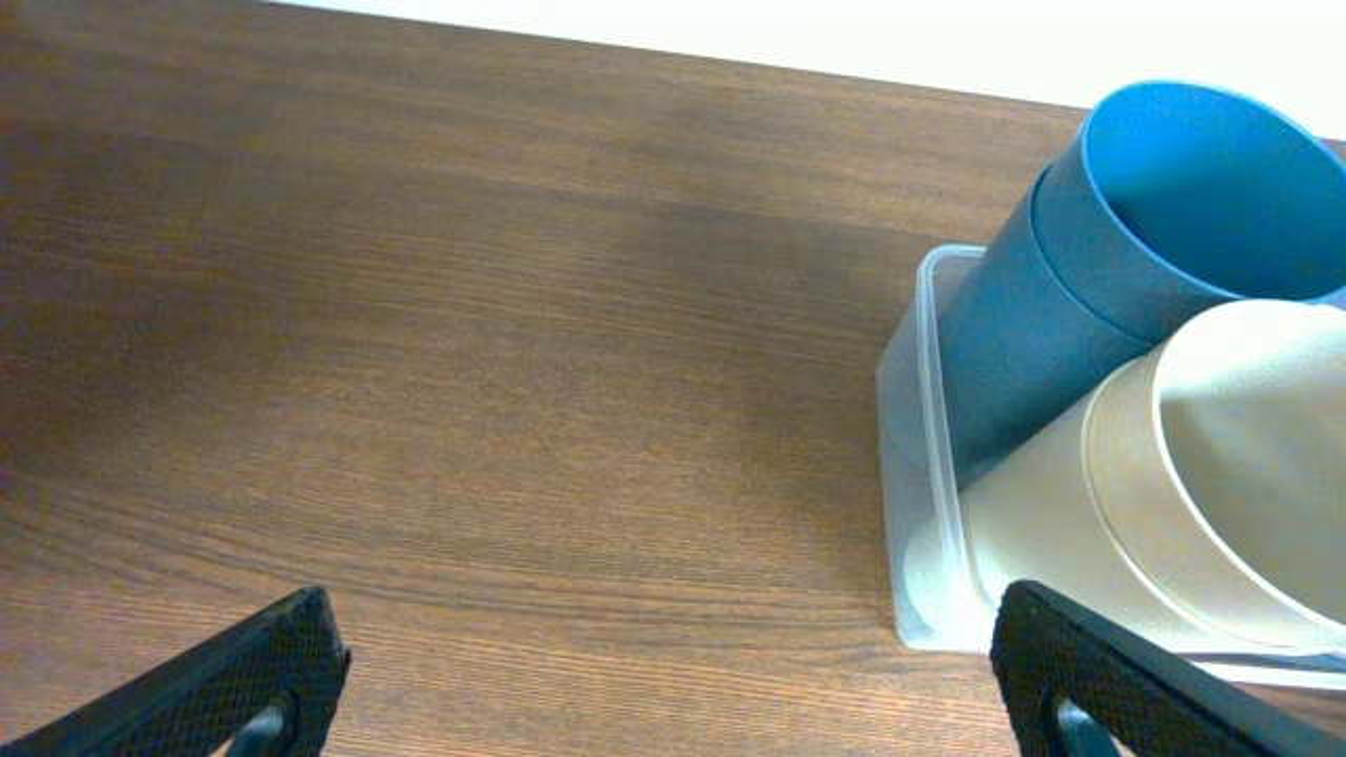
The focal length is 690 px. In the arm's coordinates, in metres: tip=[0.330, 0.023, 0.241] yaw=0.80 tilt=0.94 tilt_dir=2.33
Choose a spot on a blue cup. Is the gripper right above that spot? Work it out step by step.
Blue cup: pixel (1189, 207)
Going straight down, the gripper lands at: (636, 701)
Error right in the image ≈ 0.206 m
Error up in the image ≈ 0.170 m
Image right, in the arm's axes = (cos(yaw), sin(yaw)) = (cos(0.80), sin(0.80)) = (0.697, 0.717)
Image up, in the arm's axes = (-sin(yaw), cos(yaw)) = (-0.717, 0.697)
Move = error right × image right + error up × image up = 0.206 × (0.697, 0.717) + 0.170 × (-0.717, 0.697) = (0.022, 0.266) m
New position = tip + move = (0.330, 0.023) + (0.022, 0.266) = (0.352, 0.289) m
Length of the move = √(0.022² + 0.266²) = 0.267 m
Lined up (within 0.02 m)? 0.267 ≥ 0.02, so no
